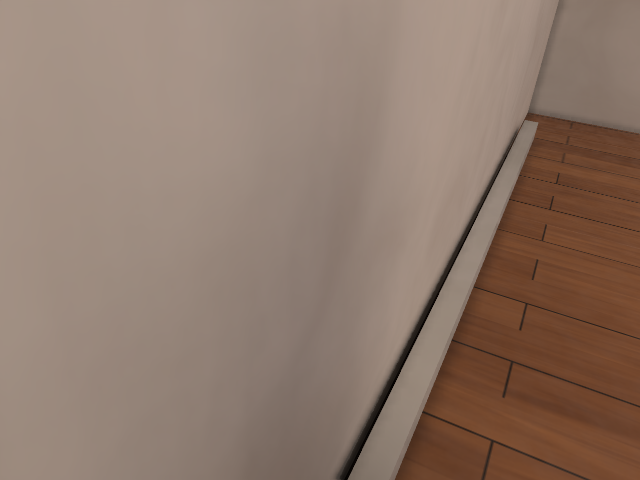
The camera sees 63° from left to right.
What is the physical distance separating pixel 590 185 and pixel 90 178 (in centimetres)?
216.2

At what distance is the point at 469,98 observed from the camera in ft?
3.196

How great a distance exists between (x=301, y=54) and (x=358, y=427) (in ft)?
2.389

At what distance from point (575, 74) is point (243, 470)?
2711mm

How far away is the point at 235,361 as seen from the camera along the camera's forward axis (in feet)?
1.247

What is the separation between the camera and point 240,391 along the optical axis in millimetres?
404

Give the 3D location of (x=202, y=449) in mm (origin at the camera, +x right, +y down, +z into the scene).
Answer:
(-84, 150, 372)

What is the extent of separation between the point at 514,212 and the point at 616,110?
1.231 m

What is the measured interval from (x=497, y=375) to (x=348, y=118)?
900mm

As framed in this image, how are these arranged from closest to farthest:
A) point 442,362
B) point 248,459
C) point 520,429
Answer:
point 248,459, point 520,429, point 442,362

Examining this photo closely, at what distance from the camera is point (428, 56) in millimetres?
624

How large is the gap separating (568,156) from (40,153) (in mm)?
2422

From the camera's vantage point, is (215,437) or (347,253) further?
(347,253)

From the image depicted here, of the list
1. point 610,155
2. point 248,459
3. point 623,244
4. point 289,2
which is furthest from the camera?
point 610,155

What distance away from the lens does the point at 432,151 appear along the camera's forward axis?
0.805 meters

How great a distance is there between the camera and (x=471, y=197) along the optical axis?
1484mm

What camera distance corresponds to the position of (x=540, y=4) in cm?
170.1

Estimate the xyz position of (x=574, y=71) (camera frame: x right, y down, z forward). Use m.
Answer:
(1.264, -0.837, 2.576)

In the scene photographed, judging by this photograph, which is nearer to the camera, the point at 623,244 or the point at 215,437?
the point at 215,437

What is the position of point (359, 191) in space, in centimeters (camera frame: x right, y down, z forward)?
(4.0, -5.0, 53.1)

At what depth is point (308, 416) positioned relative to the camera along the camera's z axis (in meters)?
0.598

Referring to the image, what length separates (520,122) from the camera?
8.102 ft

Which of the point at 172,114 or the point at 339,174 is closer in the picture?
the point at 172,114
